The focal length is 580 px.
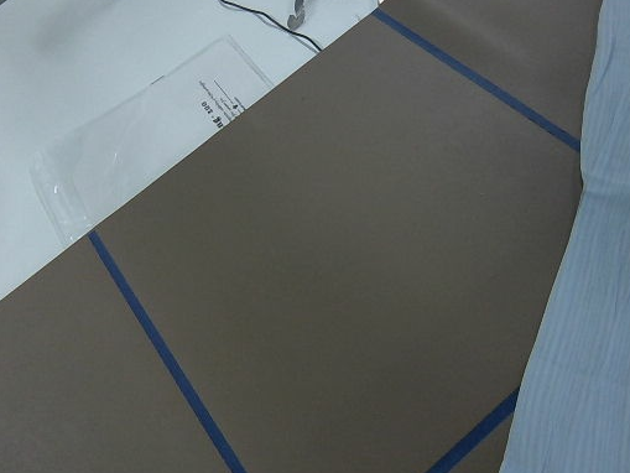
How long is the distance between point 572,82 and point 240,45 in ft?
1.571

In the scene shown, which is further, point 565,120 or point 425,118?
point 425,118

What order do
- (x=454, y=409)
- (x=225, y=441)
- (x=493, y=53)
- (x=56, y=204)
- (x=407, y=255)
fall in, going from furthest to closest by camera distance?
1. (x=56, y=204)
2. (x=493, y=53)
3. (x=407, y=255)
4. (x=225, y=441)
5. (x=454, y=409)

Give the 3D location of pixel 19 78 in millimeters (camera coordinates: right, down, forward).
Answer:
(-484, -258, 934)

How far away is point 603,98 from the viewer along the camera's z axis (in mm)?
528

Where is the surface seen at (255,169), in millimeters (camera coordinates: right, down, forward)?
(-61, -70, 594)

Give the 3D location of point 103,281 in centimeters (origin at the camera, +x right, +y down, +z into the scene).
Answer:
(-21.1, 4.5, 57.5)

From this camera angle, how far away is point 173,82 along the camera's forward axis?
0.837 m

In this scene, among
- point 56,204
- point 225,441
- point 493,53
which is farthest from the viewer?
point 56,204

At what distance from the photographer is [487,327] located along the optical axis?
46.2 cm

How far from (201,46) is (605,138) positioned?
0.588 meters

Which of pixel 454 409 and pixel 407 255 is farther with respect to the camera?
pixel 407 255

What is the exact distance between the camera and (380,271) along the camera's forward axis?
0.507 metres

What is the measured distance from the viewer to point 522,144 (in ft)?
1.735

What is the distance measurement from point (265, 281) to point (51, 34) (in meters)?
0.709

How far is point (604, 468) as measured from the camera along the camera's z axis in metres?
0.396

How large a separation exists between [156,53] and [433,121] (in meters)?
0.504

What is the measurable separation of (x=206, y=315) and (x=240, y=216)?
0.343 feet

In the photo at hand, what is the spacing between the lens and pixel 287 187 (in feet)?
1.879

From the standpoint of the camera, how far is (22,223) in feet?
2.566

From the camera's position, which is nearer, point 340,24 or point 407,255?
point 407,255

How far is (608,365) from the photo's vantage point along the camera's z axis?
1.396 feet

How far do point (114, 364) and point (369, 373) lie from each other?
0.776 ft
